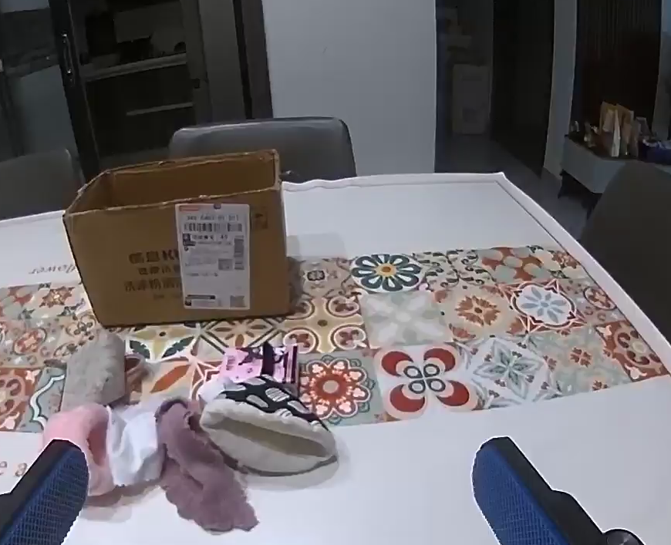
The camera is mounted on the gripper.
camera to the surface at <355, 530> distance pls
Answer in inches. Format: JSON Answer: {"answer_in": 12.1}
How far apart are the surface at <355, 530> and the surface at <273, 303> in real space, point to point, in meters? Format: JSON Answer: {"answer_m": 0.269}
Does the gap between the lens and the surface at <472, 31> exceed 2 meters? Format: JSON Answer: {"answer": true}
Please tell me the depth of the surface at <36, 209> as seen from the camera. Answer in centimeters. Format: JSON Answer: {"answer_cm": 86.2}
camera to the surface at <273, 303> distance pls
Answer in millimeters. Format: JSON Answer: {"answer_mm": 513}
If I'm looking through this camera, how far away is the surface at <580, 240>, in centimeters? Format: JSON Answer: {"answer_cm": 74.3}
